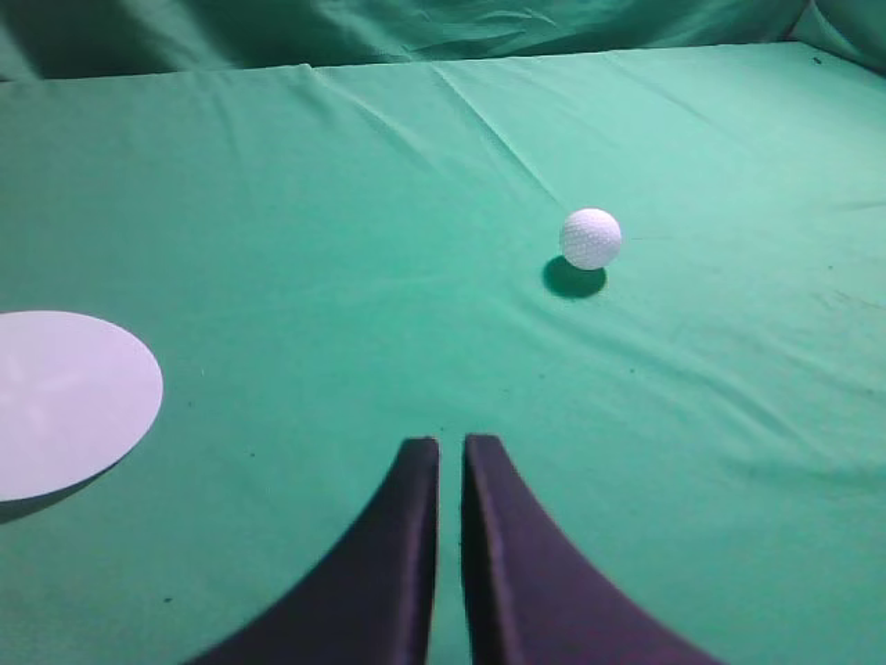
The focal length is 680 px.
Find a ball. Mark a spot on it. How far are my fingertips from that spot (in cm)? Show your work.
Where the fingertips would meet: at (456, 489), depth ≈ 12.0 cm
Ball: at (591, 240), depth ≈ 42.8 cm
Ahead = object depth − fingertip depth = 42.8 − 12.0 = 30.8 cm
Right of the fingertips ≈ 9.1 cm
Down from the fingertips ≈ -7.5 cm
Total distance = √(ahead² + right² + down²) = √(30.8² + 9.1² + (-7.5)²) = 33.0 cm
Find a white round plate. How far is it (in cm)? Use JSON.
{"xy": [62, 402], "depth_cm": 32.3}
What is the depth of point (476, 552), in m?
0.095
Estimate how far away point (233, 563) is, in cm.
27.6
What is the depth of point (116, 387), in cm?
33.6
